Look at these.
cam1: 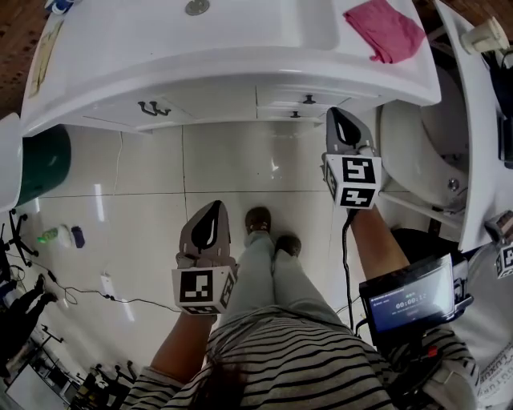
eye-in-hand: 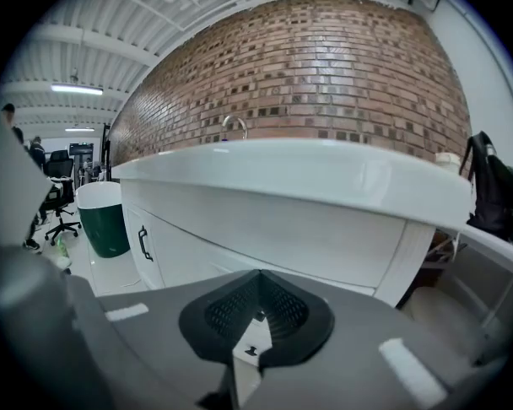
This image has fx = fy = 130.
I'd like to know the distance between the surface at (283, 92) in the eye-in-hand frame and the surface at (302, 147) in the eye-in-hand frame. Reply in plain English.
Estimated: 70.1 cm.
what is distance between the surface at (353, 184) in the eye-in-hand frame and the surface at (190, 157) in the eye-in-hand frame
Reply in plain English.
The distance is about 17.5 cm.
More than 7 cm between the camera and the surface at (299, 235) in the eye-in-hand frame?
yep
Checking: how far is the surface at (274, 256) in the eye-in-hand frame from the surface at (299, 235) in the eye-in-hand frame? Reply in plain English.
Roughly 4.7 cm.
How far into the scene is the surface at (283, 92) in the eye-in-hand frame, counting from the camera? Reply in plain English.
52.9 cm, roughly.
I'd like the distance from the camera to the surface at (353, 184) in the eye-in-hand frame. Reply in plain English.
8.2 cm.
